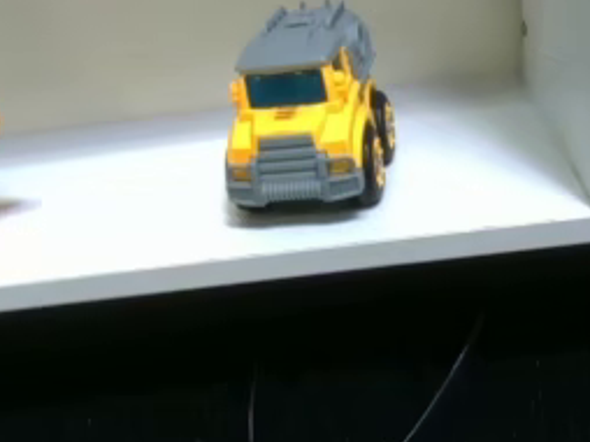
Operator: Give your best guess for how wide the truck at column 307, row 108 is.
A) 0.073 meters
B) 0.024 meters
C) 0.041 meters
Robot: A
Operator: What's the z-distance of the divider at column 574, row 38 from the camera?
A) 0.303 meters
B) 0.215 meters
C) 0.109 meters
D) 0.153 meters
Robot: A
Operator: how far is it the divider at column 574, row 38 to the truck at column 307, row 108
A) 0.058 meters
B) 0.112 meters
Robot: B
